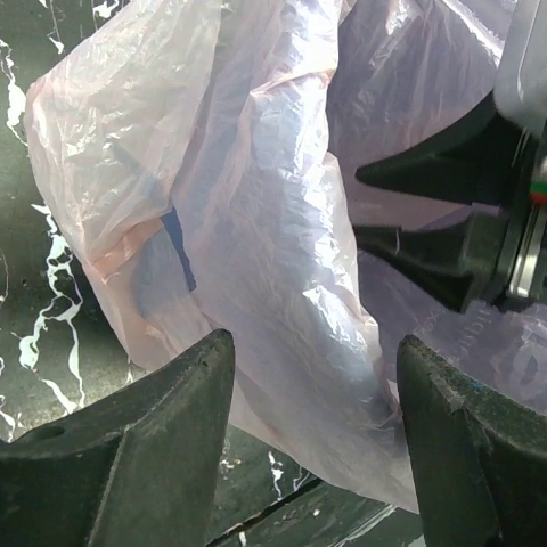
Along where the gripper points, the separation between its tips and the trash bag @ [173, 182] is 0.036 meters.
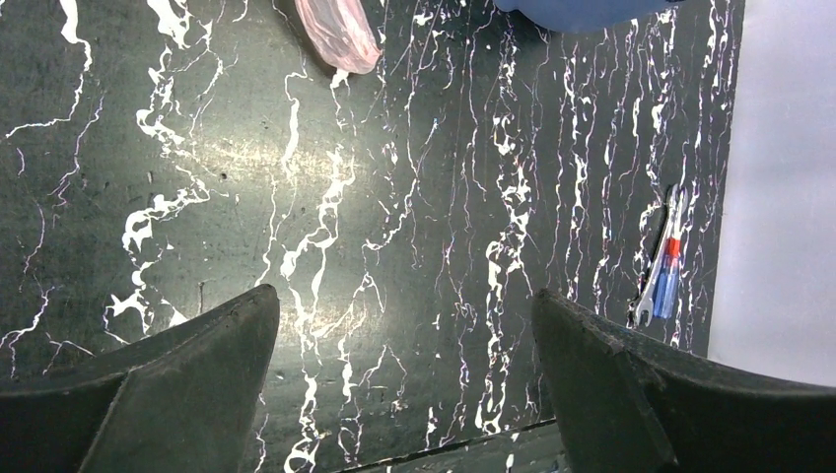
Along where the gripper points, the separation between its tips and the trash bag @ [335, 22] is 0.239 meters.
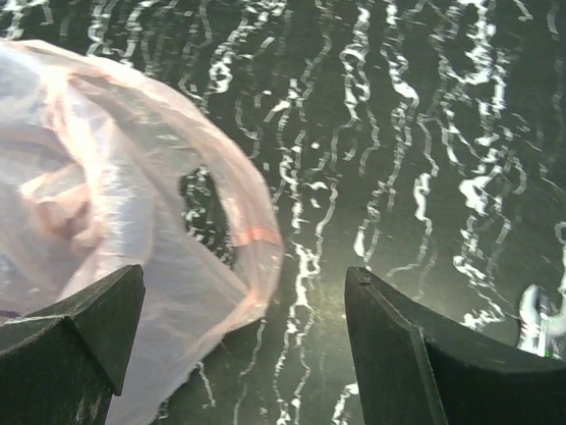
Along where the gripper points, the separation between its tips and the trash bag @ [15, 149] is 0.101 meters.
